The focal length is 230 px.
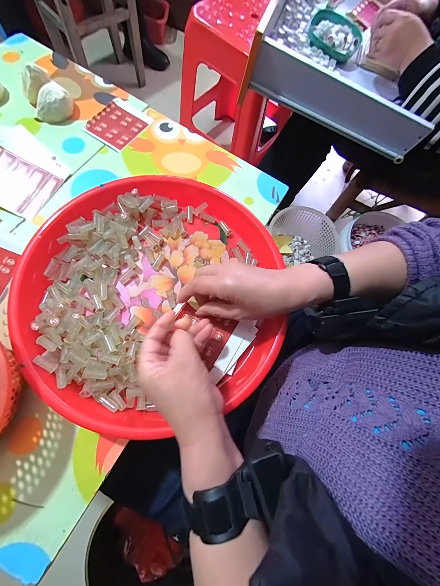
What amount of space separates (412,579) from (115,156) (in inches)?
21.25

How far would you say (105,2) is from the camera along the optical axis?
41.37 inches

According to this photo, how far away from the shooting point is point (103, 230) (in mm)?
321

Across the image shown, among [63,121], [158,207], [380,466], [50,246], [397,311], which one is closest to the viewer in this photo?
[380,466]

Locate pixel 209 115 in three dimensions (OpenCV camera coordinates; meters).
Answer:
(-0.053, -0.883, 1.159)

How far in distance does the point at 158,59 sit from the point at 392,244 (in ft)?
5.437

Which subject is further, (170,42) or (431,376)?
(170,42)

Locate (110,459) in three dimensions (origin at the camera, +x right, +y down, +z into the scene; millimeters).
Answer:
(-128, 194, 272)

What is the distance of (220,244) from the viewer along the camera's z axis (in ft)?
1.165

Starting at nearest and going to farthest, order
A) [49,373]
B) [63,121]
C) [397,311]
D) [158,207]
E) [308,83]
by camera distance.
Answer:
[397,311] → [49,373] → [158,207] → [63,121] → [308,83]

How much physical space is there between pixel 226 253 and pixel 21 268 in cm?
26.1

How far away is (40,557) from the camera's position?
0.241 meters

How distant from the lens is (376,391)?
198mm

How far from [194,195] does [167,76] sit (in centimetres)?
147.5

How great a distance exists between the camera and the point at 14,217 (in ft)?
1.107

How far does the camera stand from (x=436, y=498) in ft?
0.466

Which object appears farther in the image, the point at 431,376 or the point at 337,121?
the point at 337,121

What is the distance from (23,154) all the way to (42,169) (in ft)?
0.112

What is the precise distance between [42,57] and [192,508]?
0.737m

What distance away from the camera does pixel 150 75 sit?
4.288 ft

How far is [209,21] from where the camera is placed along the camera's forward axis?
0.654 m

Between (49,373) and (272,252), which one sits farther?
(272,252)

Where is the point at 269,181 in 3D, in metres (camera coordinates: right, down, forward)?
(0.087, -0.196, 0.411)
